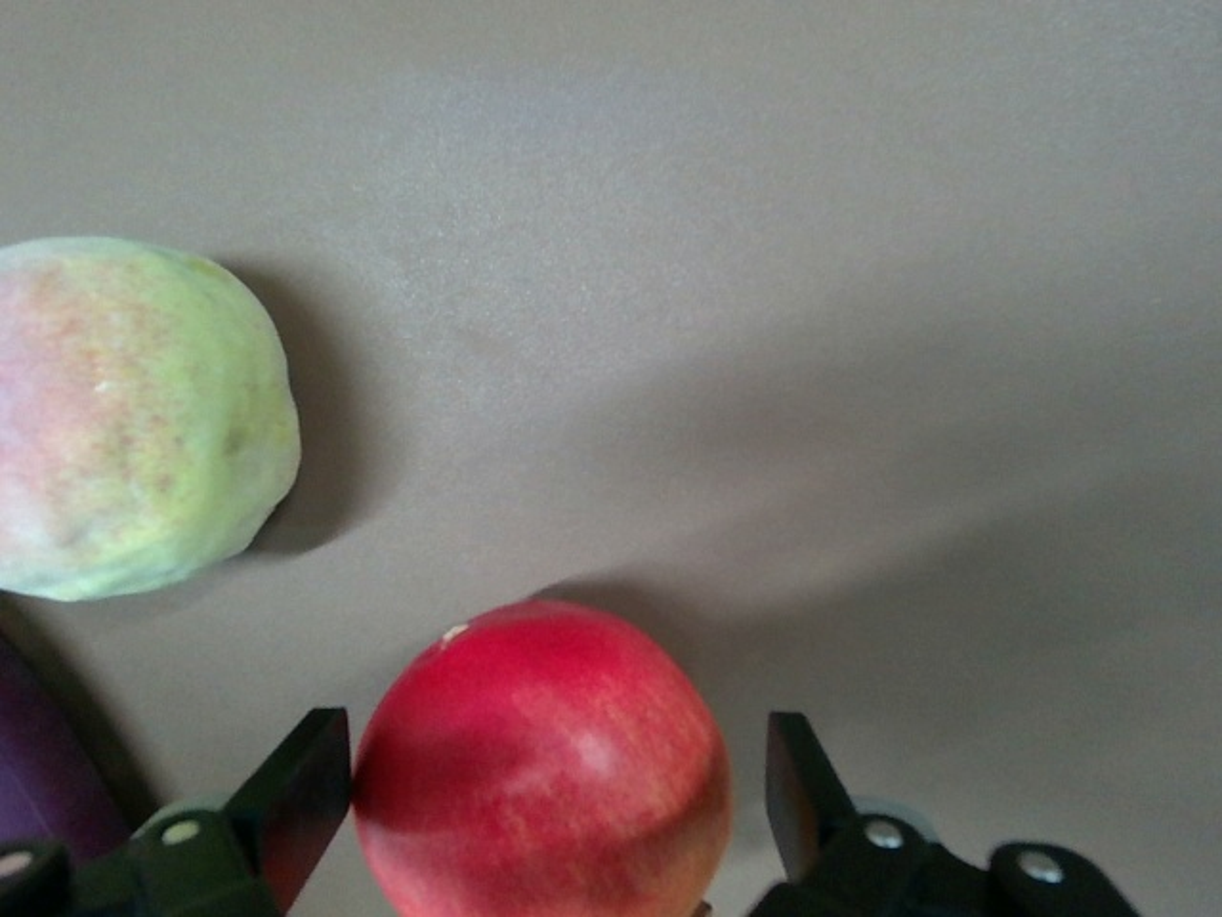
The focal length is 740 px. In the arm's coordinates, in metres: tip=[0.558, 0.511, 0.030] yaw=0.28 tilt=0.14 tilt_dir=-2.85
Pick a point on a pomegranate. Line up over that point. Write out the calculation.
Pomegranate: pixel (541, 759)
Spot straight below the gripper: (567, 730)
Offset right in the picture ≈ 0.002 m
Offset up in the picture ≈ 0.011 m (measured parallel to the ground, though from here the point appears below the landing spot)
Picture right, in the arm's axes = (cos(yaw), sin(yaw)) = (cos(0.28), sin(0.28)) = (0.961, 0.276)
Picture up, in the arm's axes = (-sin(yaw), cos(yaw)) = (-0.276, 0.961)
Move = offset right × picture right + offset up × picture up = 0.002 × (0.961, 0.276) + 0.011 × (-0.276, 0.961) = (-0.001, 0.011) m
Target = tip + move = (0.558, 0.511) + (-0.001, 0.011) = (0.557, 0.522) m
Length of the move = √((-0.001)² + 0.011²) = 0.011 m
Lined up already (within 0.02 m)? 0.011 < 0.02, so yes
